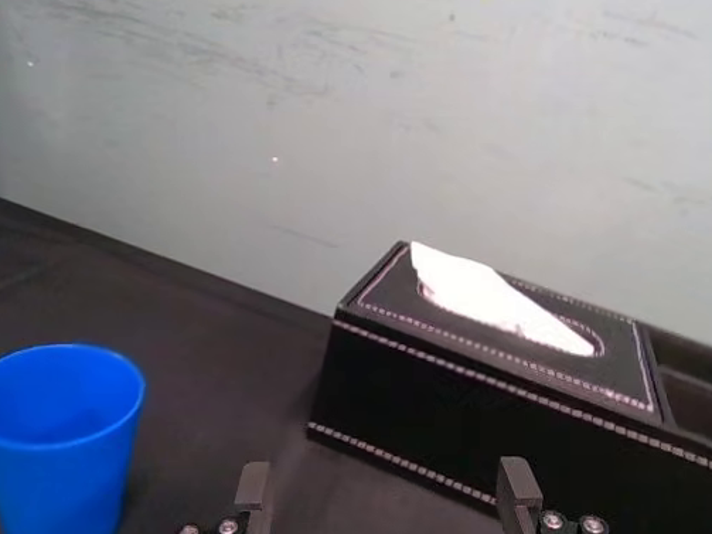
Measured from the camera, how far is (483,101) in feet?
2.053

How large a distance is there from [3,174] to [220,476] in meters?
0.809

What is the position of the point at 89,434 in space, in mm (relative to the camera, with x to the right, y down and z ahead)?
(-127, 80, 259)

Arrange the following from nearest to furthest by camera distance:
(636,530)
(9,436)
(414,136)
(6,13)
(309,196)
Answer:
(9,436)
(636,530)
(414,136)
(309,196)
(6,13)

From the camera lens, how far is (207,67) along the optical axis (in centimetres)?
71.8

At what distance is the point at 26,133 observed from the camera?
844mm

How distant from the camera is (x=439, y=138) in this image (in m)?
0.653

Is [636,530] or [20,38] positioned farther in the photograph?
[20,38]

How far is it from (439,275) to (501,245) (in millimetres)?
355

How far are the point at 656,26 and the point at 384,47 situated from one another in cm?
27.3

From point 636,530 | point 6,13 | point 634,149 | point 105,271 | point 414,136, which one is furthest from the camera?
point 6,13

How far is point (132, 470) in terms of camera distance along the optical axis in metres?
0.285

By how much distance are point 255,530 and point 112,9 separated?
0.770 metres

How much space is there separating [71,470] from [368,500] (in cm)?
16.3

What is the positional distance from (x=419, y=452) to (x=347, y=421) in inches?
1.78

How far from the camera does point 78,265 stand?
46.2 centimetres

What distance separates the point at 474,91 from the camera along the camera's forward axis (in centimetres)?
62.5

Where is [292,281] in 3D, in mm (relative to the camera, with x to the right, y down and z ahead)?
(-89, 20, 777)

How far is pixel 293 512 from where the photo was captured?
0.933 ft

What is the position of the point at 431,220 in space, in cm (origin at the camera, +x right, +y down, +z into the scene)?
(9.1, -5.6, 68.5)

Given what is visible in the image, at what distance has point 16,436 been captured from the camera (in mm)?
233

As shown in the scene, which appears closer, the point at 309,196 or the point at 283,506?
the point at 283,506

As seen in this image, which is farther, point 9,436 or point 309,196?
point 309,196
